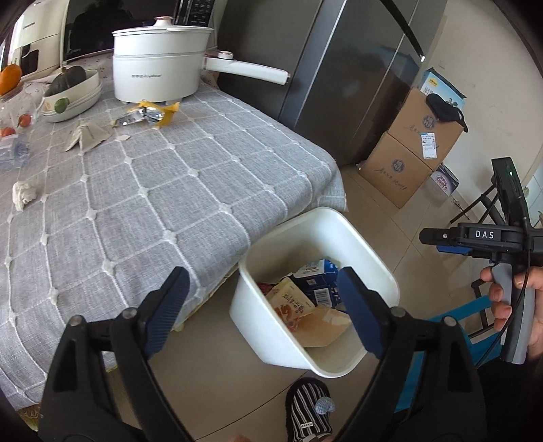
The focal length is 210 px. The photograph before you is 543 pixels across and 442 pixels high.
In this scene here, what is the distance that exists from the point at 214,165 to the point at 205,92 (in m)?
0.32

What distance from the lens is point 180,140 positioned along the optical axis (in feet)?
0.98

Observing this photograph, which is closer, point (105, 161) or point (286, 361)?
point (105, 161)

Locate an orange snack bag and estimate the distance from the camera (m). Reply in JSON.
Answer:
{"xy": [292, 303], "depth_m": 0.373}

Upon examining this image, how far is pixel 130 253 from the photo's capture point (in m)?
0.17

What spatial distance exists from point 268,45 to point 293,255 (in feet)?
2.04

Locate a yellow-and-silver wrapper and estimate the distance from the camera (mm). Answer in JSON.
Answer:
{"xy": [148, 113], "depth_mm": 283}

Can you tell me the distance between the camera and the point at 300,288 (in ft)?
1.33

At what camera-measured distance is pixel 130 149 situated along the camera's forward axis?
258mm

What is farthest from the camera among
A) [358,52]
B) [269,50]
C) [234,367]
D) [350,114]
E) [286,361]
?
[350,114]

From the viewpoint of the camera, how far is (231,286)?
48.9 centimetres

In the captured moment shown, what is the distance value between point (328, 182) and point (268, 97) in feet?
1.32

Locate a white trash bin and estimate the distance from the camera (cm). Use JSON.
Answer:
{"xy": [326, 221], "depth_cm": 37.3}

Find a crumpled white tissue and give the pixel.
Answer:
(23, 194)

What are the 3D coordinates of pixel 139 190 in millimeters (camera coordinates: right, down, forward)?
(-146, -28, 215)

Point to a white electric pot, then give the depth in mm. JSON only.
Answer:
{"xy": [155, 68], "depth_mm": 288}

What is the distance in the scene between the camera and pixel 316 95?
494 millimetres

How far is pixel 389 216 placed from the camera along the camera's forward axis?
2.975 ft

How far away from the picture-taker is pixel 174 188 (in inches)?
9.18

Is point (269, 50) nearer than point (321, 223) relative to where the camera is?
No

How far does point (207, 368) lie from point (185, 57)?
64.4 cm

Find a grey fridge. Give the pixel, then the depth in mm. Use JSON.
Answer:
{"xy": [339, 68], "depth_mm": 451}

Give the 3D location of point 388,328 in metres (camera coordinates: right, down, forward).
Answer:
(0.048, 0.044, 0.060)
